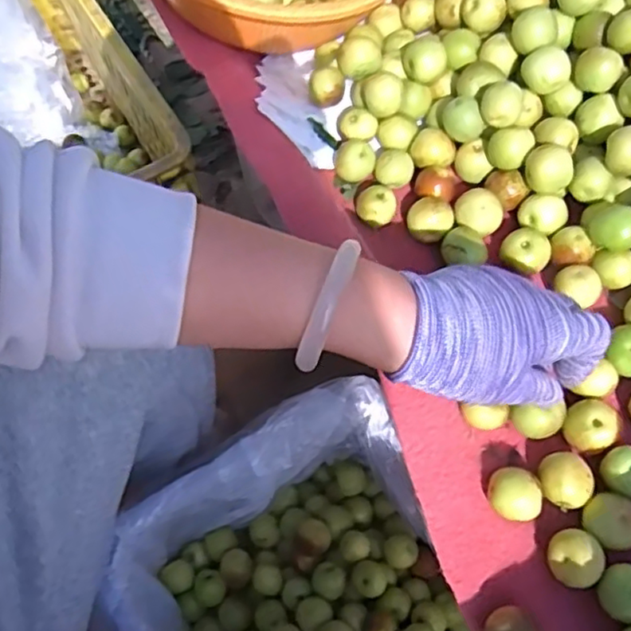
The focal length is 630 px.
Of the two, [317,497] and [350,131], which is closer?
[350,131]

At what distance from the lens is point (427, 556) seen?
620mm

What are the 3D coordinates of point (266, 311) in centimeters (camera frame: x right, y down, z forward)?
(-2.4, -0.2, 31.4)

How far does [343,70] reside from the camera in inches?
20.53

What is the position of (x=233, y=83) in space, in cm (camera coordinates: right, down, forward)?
(-6.8, -19.3, 52.5)

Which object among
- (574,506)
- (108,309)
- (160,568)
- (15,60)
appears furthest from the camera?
(15,60)

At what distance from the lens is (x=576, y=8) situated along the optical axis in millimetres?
476

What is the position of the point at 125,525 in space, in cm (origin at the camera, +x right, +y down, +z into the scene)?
(-15.7, 17.3, 52.2)

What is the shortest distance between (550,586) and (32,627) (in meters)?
0.31

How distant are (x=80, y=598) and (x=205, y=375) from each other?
185mm

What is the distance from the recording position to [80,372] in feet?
1.20

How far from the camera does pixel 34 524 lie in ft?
1.20

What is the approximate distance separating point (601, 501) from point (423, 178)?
0.26m

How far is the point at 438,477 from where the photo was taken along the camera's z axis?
405 millimetres

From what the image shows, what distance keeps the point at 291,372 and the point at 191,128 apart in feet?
1.68

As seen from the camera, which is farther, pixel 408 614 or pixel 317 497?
pixel 317 497

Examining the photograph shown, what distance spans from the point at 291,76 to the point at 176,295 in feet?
1.09

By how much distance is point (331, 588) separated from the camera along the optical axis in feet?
1.94

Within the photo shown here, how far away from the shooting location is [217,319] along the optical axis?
313 mm

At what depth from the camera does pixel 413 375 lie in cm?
32.8

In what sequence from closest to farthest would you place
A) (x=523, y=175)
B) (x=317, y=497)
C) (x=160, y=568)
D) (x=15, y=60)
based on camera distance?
(x=523, y=175)
(x=160, y=568)
(x=317, y=497)
(x=15, y=60)

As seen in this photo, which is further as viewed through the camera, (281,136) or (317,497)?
(317,497)

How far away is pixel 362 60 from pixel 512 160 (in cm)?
14.9
